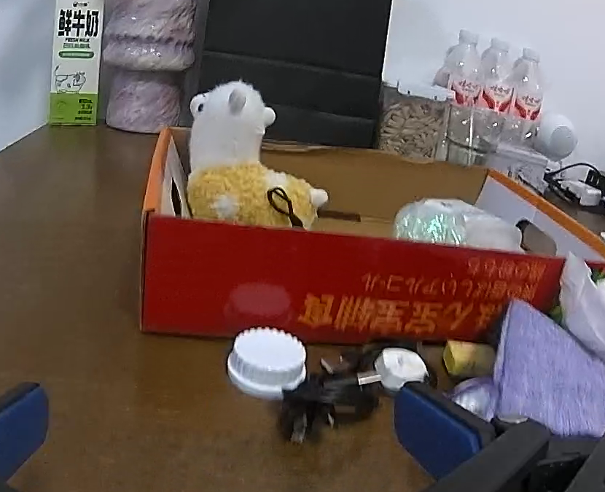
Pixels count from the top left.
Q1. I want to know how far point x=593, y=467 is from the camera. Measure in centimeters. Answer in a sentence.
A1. From the viewpoint of this photo, point x=593, y=467 is 7.6 cm away.

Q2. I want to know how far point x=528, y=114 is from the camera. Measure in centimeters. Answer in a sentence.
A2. From the viewpoint of this photo, point x=528, y=114 is 84.8 cm away.

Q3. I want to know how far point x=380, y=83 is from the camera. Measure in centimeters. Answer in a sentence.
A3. From the viewpoint of this photo, point x=380, y=83 is 74.6 cm away.

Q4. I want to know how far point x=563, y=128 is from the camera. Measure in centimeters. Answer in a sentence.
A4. From the viewpoint of this photo, point x=563, y=128 is 85.0 cm away.

